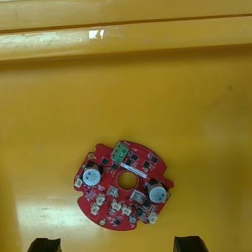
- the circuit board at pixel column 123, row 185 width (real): 3.5 inches
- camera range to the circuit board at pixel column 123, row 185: 9.6 inches
